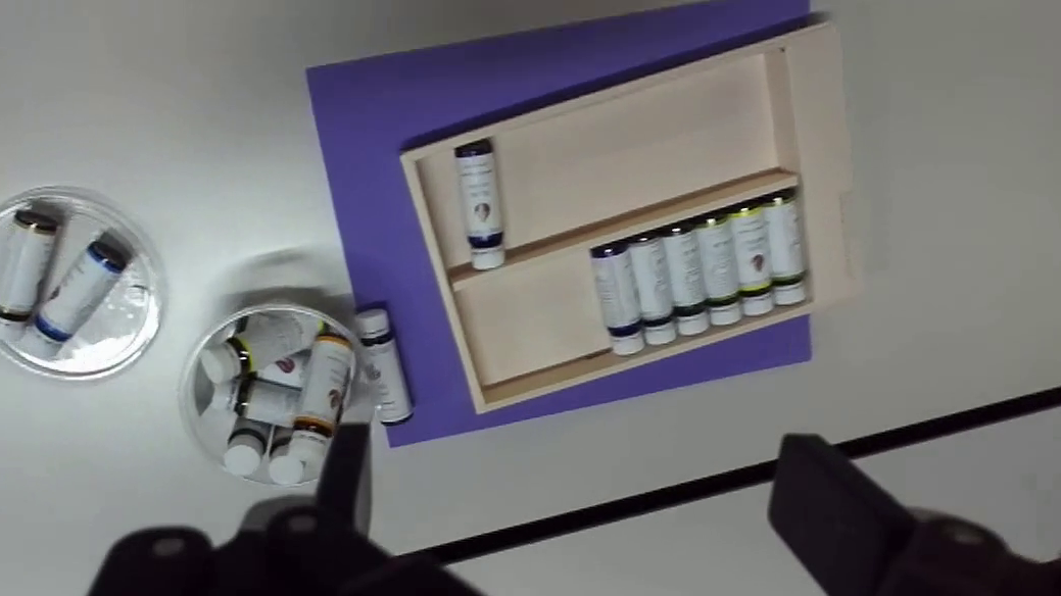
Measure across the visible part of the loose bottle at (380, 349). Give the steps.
Real size ≈ 8.2 cm
Edge pixels: (371, 309), (397, 424)
Size in the image = √((397 − 371)² + (424 − 309)²) = 118 px
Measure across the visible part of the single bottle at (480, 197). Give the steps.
Real size ≈ 8.0 cm
Edge pixels: (473, 142), (491, 269)
Size in the image = √((491 − 473)² + (269 − 142)²) = 128 px
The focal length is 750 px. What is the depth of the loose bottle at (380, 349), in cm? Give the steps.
Depth = focal length × real size / size in the image = 750 × 8.2 / 118 = 52.1 cm
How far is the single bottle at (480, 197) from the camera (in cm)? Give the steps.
Depth = focal length × real size / size in the image = 750 × 8.0 / 128 = 46.9 cm
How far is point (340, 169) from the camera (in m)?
0.475
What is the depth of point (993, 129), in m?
0.534
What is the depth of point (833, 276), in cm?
52.0
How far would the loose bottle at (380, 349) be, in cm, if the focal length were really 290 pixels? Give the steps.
Depth = focal length × real size / size in the image = 290 × 8.2 / 118 = 20.2 cm
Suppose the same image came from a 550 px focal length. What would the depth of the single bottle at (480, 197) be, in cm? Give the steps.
Depth = focal length × real size / size in the image = 550 × 8.0 / 128 = 34.4 cm
